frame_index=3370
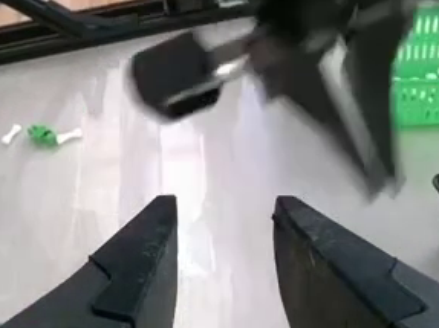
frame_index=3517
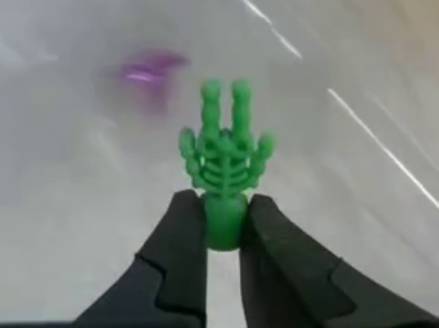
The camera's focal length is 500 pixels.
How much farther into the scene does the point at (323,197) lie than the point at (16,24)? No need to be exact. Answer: Looks like 26 mm.
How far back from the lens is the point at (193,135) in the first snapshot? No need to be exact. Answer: 457 mm, roughly.
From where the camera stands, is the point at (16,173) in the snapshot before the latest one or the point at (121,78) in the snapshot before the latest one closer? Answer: the point at (16,173) in the snapshot before the latest one
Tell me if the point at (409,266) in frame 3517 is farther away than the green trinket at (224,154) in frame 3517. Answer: Yes.
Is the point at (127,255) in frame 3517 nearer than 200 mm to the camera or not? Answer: Yes.
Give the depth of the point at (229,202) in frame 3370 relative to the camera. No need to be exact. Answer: Close to 395 mm.
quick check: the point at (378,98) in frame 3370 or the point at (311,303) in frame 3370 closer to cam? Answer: The point at (311,303) in frame 3370 is in front.
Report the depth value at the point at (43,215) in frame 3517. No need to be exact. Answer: It's about 164 mm away.
